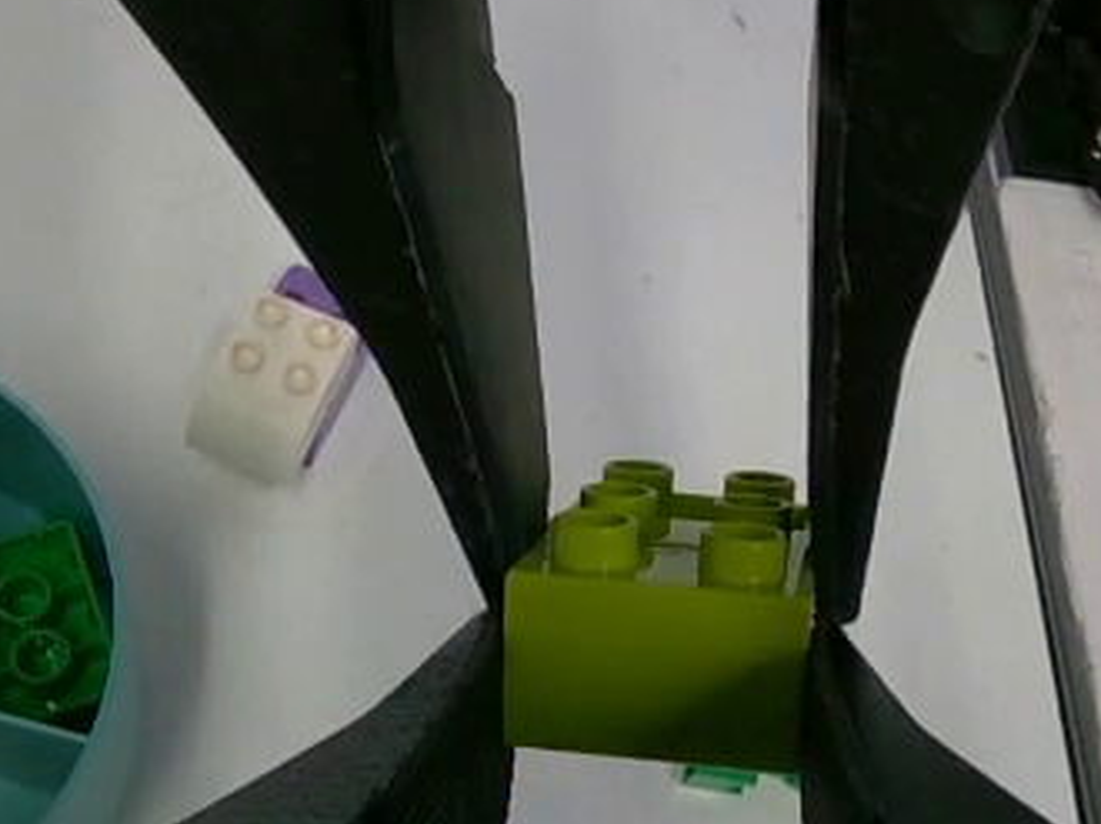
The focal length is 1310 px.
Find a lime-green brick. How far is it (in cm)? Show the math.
Position in the image: (635, 662)
Endpoints: (509, 606), (807, 639)
Apparent size = √((807 − 509)² + (639 − 606)²) = 300 px
Physical size ≈ 3.0 cm
Depth = focal length × physical size / apparent size = 1310 × 3.0 / 300 = 13.1 cm
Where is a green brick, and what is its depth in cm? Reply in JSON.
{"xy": [21, 595], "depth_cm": 31.7}
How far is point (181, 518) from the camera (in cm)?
38.3
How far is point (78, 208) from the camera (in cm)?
41.2
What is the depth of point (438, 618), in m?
0.394
